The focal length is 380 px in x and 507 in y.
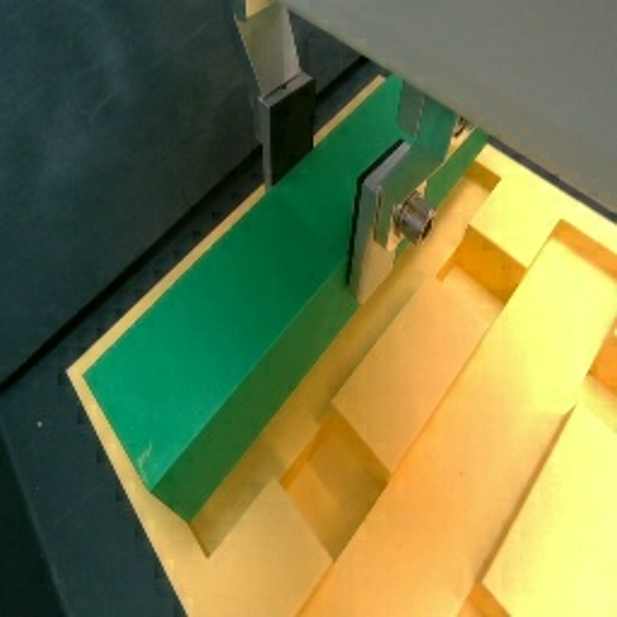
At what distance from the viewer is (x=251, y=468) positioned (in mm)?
163

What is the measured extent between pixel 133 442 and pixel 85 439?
151 millimetres

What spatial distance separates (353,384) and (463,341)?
5.2 centimetres

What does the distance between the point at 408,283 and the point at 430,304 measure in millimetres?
20

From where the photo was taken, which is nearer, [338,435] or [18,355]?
[338,435]

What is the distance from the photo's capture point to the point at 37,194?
0.776 ft

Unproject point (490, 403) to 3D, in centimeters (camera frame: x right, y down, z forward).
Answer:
(8.3, 3.0, 16.4)

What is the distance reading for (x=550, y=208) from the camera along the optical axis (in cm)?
19.4

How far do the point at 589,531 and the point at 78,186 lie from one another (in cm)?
30.0

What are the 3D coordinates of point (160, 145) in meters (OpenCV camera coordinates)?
(-0.101, -0.089, 0.270)

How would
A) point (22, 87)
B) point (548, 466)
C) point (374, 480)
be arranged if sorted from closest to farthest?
point (548, 466)
point (374, 480)
point (22, 87)

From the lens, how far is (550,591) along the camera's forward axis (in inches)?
4.97

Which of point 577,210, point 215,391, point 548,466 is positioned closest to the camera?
point 215,391

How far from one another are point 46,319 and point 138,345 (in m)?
0.179

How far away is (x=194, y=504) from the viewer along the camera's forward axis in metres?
0.119

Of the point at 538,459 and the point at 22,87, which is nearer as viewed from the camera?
the point at 538,459

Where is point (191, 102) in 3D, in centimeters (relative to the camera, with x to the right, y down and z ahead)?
(-8.1, -11.6, 27.8)

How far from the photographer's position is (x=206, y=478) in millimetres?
116

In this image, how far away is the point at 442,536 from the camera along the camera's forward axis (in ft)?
0.474

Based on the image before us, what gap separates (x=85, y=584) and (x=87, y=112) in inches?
8.38

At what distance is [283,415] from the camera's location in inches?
6.74

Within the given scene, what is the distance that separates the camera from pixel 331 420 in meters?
0.172
